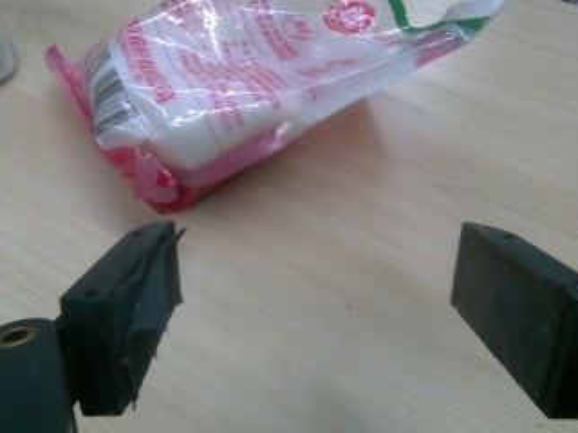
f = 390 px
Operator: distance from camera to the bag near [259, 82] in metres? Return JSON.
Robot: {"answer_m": 0.163}
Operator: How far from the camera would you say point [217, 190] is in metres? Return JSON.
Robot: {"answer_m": 0.195}
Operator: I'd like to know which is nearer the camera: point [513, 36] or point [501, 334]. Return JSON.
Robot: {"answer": "point [501, 334]"}
